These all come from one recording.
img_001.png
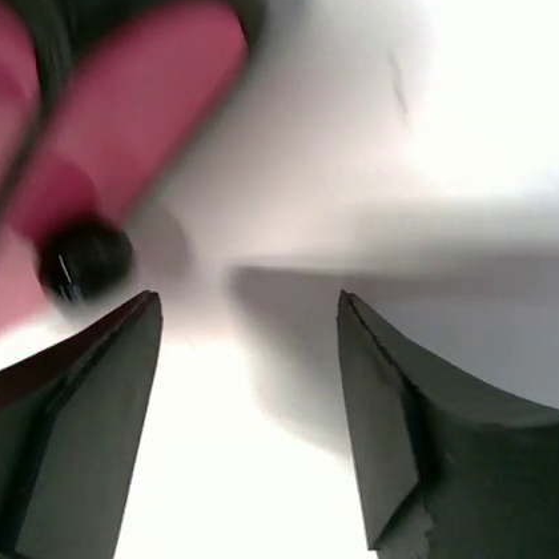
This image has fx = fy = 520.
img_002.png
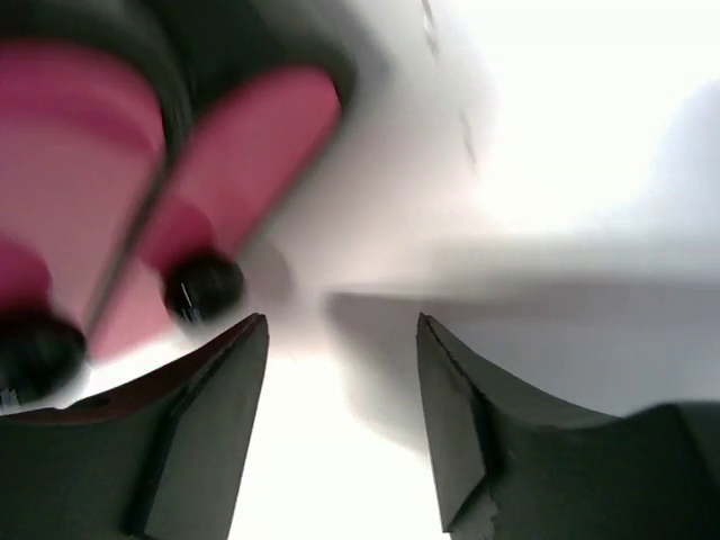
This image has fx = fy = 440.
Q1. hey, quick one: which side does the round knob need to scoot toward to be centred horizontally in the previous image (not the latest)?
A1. right

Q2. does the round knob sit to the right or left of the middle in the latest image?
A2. left

